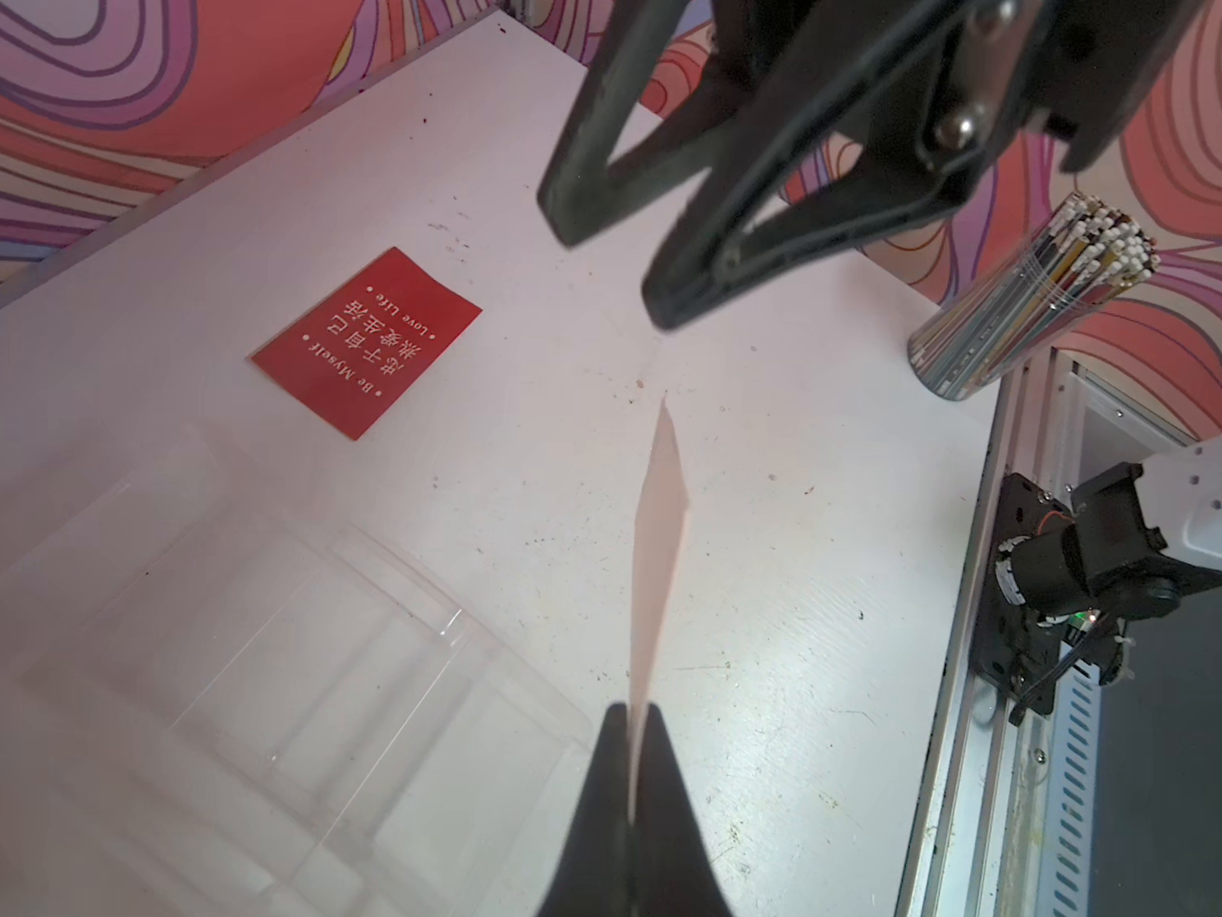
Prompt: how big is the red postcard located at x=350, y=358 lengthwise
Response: approximately 0.142m

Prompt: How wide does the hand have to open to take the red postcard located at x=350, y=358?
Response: approximately 0.096m

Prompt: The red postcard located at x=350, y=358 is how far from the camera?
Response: approximately 0.421m

